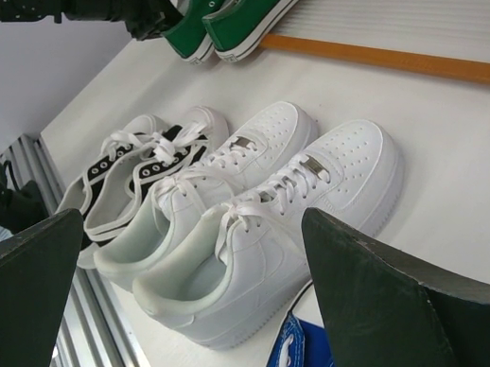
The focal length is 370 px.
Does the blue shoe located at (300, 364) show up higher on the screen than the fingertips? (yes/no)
No.
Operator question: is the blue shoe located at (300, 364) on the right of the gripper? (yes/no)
Yes.
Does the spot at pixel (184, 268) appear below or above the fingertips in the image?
Below.
